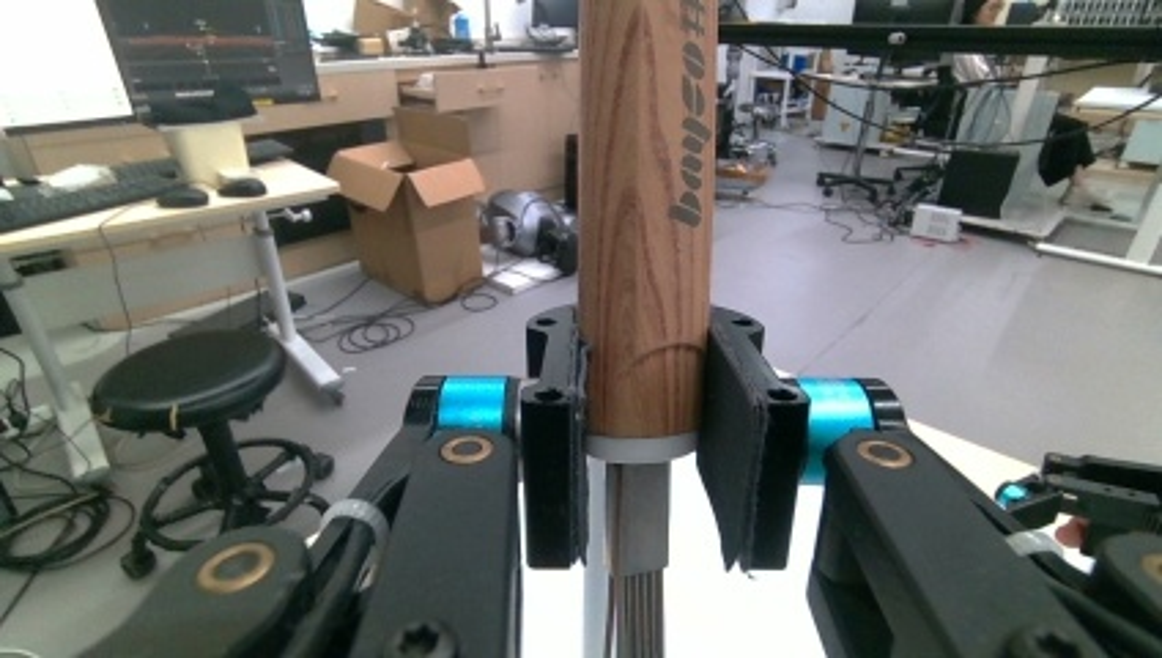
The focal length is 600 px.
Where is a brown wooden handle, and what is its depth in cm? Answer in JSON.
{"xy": [648, 37], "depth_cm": 8.4}
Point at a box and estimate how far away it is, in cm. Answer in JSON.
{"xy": [409, 179], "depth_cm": 206.7}
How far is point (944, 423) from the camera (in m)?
1.681
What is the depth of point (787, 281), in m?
2.597
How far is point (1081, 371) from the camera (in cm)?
192.8
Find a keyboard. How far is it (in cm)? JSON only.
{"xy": [152, 176], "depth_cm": 144.9}
